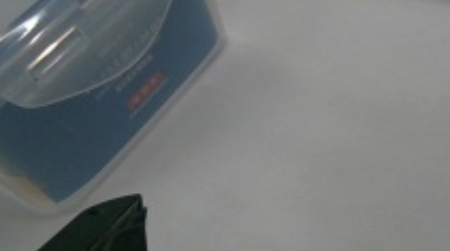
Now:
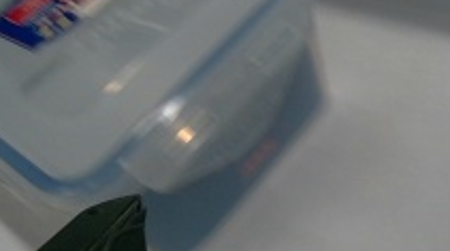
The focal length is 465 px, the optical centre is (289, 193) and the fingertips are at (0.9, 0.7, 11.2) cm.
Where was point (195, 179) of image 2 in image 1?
[65, 98]
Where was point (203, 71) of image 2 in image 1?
out of view
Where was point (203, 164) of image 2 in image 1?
[76, 84]
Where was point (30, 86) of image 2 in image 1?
out of view
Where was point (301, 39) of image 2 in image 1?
out of view
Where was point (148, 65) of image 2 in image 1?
out of view
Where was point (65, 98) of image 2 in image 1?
out of view
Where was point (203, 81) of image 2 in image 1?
out of view
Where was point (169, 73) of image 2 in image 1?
out of view
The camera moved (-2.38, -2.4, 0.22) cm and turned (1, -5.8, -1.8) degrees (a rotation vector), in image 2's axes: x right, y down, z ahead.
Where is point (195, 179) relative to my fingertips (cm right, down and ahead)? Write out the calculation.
Match in image 1: (65, 98)
Lens distortion: small
Without the rotation = (65, 98) rotated by (-1, 5.8, 1.8) degrees = (124, 104)
Parallax in y = 104 - 179 = -75 px
Pixels from centre = 104 - 193 = -89 px
Depth = (focal length * move down - pixels from centre * move ahead) / parallax = (465 * (-2.4) - (-89) * 0.22) / (-75) = (-1116 - (-19.58)) / (-75) = -1096.42 / (-75) = 14.6 cm
Right of the camera = (x - centre x) * depth / focal length = (195 - 289) * 14.6 / 465 = -3.0 cm
Down from the camera = (y - centre y) * depth / focal length = (179 - 193) * 14.6 / 465 = -0.4 cm
Offset = (right, down, depth) - fingertips = (-3.0, -0.4, 14.6) - (0.9, 0.7, 11.2) = (-3.9, -1.1, 3.4) cm
If I closed now, would that point be between the fingertips? no
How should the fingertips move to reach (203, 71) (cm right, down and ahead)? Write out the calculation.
Match in image 1: out of view, so can't triangulate
Estimated depth ~ 14.1 cm
Right of the camera = (x - centre x) * depth / focal length = (203 - 289) * 14.1 / 465 = -2.6 cm
Down from the camera = (y - centre y) * depth / focal length = (71 - 193) * 14.1 / 465 = -3.7 cm
Offset = (right, down, depth) - fingertips = (-2.6, -3.7, 14.1) - (0.9, 0.7, 11.2) = (-3.5, -4.4, 2.9) cm
If I closed now, would that point be between the fingertips? no
